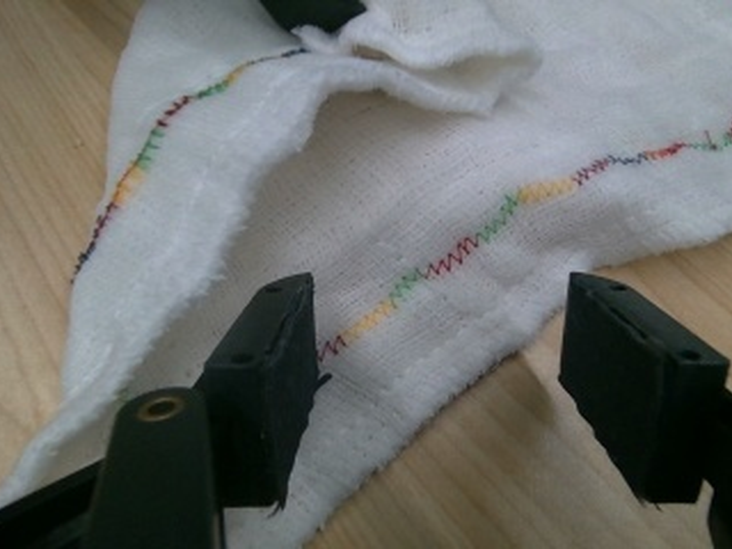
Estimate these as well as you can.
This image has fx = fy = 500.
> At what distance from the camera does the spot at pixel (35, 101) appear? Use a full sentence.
The camera is separated from the spot at pixel (35, 101) by 13.5 centimetres.
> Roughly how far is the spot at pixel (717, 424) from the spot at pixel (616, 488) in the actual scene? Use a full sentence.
A straight line from the spot at pixel (717, 424) to the spot at pixel (616, 488) would be 4.7 centimetres long.
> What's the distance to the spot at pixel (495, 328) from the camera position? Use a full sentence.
The spot at pixel (495, 328) has a depth from the camera of 11.4 centimetres.
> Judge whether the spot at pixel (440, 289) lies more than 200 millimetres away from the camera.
nope
